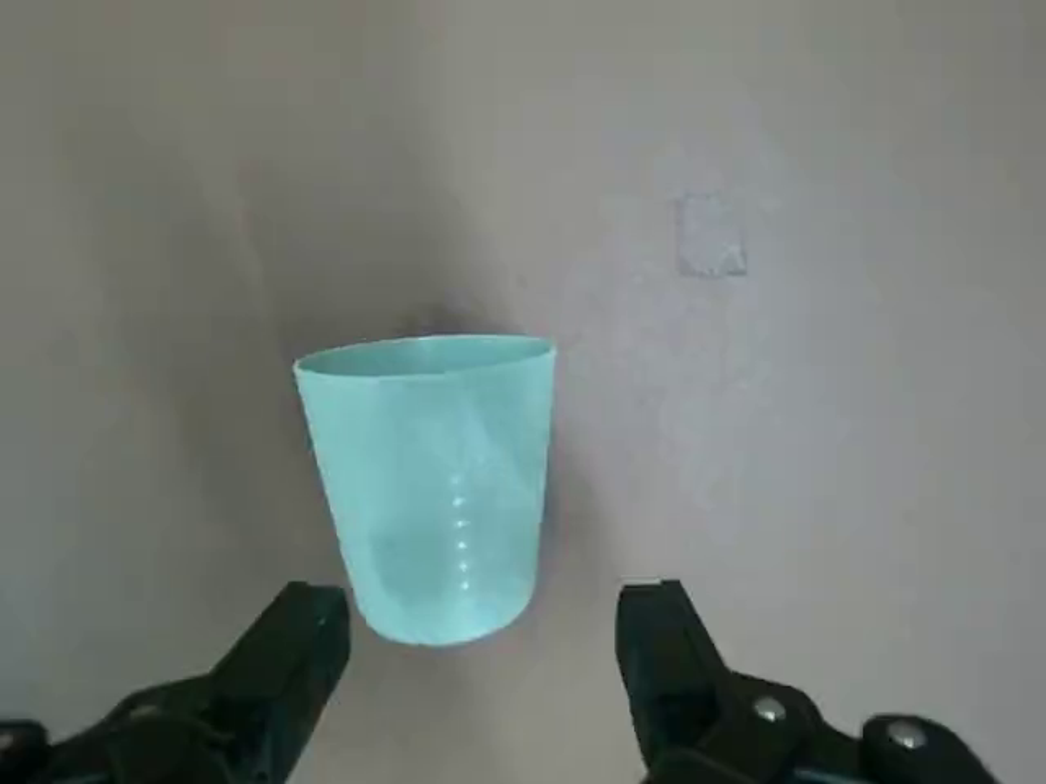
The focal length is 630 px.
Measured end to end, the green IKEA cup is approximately 3.6 inches.
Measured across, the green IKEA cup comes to 2.3 inches.
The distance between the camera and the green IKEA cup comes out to 6.1 inches.
